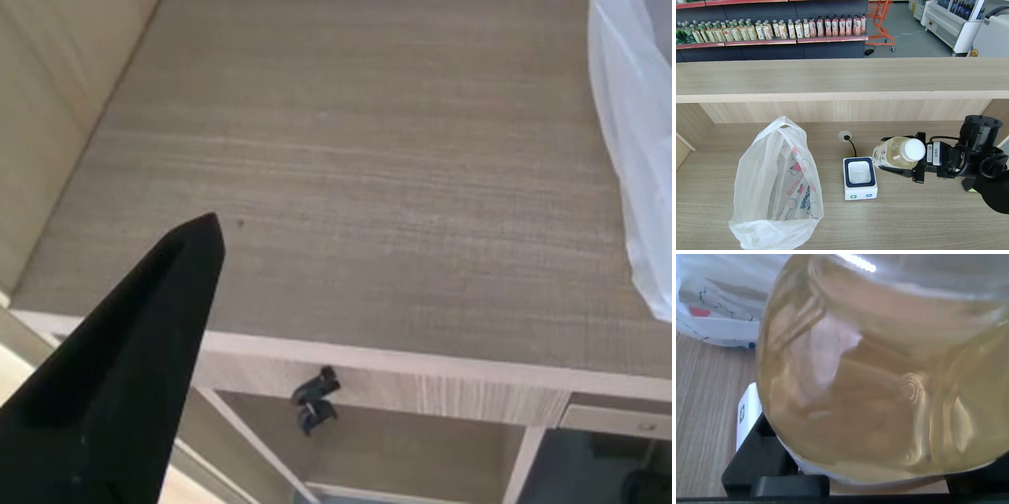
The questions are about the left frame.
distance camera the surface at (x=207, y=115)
0.43 m
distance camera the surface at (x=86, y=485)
0.08 m
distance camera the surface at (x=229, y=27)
0.47 m
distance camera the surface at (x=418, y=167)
0.38 m
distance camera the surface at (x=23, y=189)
0.38 m
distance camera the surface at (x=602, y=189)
0.36 m
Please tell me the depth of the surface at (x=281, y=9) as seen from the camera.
0.47 m
